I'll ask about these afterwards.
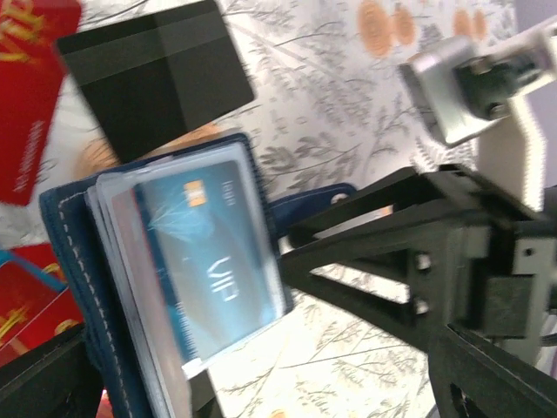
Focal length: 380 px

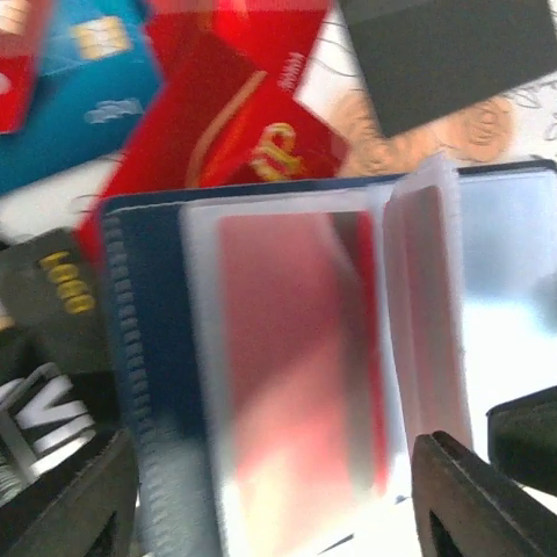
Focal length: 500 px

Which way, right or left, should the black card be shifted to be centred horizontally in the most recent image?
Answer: left
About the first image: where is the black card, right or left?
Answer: left
